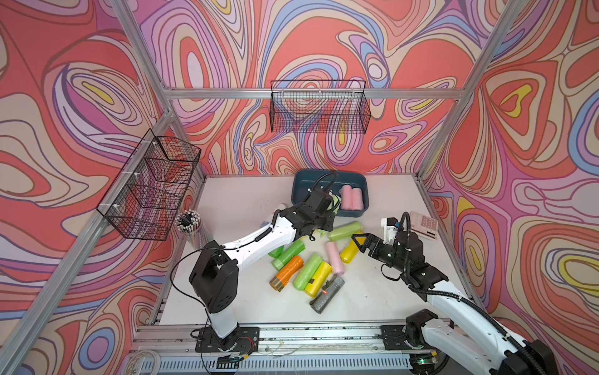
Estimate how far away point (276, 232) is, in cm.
55.2
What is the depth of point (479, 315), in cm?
48.1
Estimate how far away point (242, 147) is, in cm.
112.8
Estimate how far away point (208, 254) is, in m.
0.466
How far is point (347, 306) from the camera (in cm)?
81.6
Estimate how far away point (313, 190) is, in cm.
64.7
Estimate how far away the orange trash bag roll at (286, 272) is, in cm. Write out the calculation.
Endpoints: (272, 287), (301, 258)
True size ≈ 15.1 cm
Apparent size = √((301 - 272)² + (287 - 258)²) = 41 px
Focal length ≈ 230 px
Depth = focal length × true size / apparent size = 230 × 15.1 / 41 = 84.7 cm
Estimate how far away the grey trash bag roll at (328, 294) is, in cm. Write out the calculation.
Endpoints: (314, 311), (341, 276)
True size ≈ 15.3 cm
Apparent size = √((341 - 314)² + (311 - 276)²) = 44 px
Depth = focal length × true size / apparent size = 230 × 15.3 / 44 = 80.0 cm
